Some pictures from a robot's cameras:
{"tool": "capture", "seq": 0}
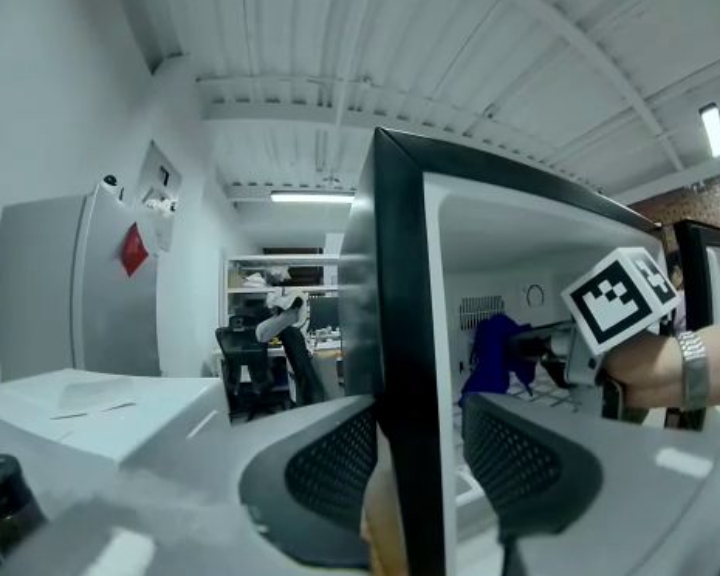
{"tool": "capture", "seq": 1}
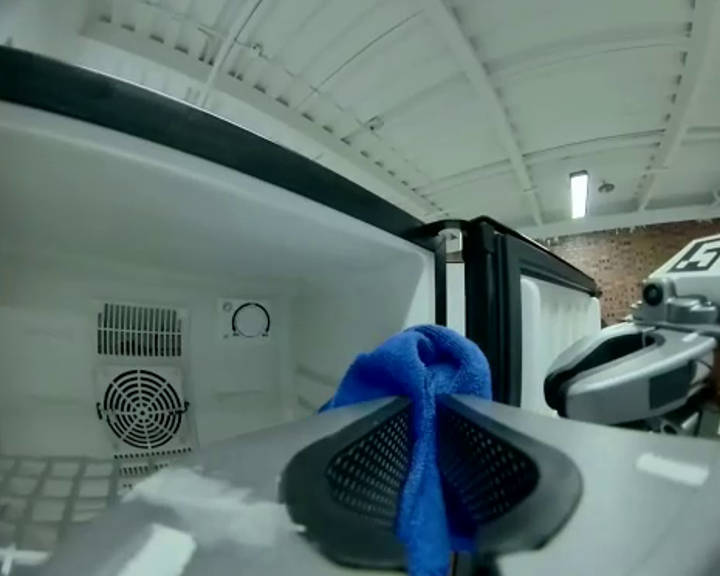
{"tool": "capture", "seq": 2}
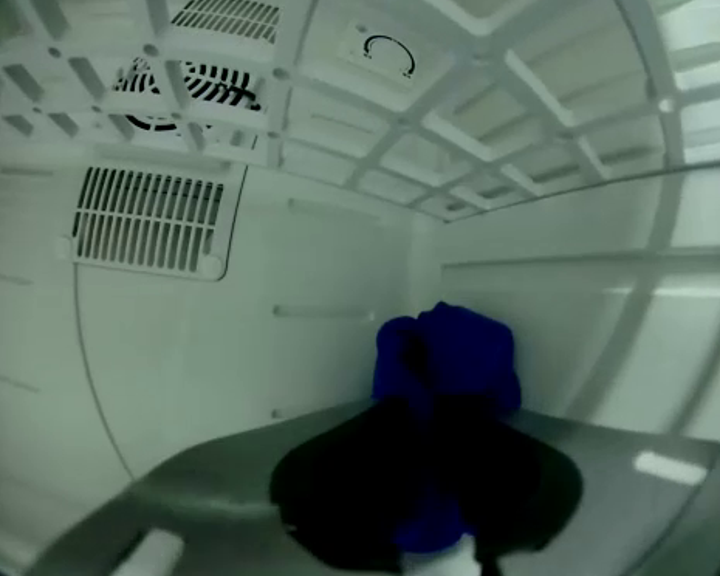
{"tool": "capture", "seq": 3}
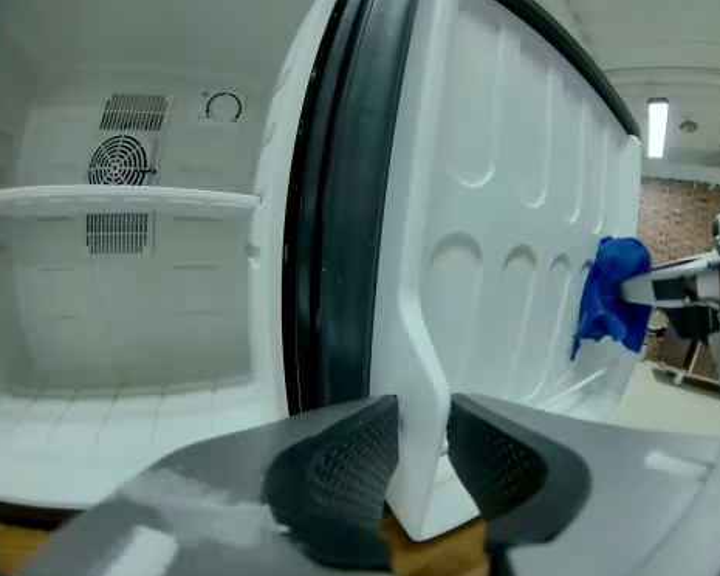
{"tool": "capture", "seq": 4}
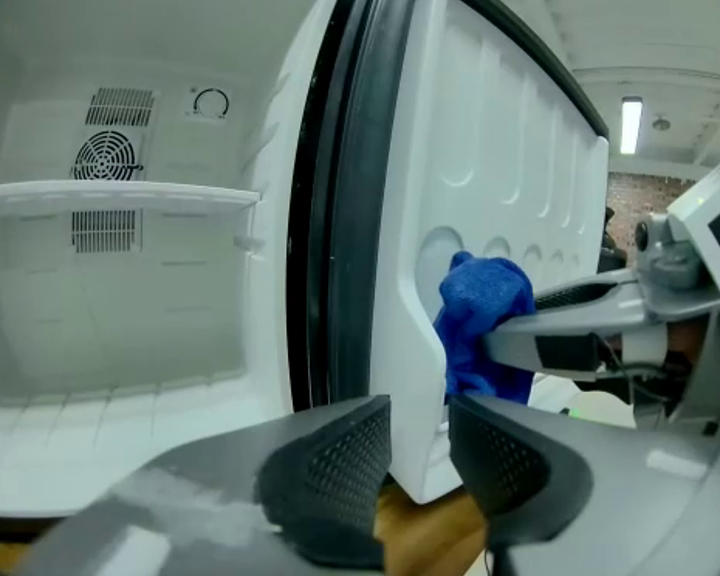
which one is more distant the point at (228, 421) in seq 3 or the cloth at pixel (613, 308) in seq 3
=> the point at (228, 421) in seq 3
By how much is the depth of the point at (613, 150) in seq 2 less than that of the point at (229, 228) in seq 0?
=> 3.392 m
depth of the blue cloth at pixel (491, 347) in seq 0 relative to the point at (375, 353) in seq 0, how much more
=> 0.164 m
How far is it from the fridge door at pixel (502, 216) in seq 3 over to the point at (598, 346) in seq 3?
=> 0.252 m
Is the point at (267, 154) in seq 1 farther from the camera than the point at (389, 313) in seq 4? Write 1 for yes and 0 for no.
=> 0
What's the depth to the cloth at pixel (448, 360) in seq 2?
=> 0.098 m
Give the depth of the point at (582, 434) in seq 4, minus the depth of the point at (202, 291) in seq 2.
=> -0.073 m
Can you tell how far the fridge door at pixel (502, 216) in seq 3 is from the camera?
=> 0.131 m
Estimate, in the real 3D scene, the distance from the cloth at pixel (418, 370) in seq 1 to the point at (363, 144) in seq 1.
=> 2.730 m
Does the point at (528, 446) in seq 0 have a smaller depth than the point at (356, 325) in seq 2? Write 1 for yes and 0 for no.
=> 1
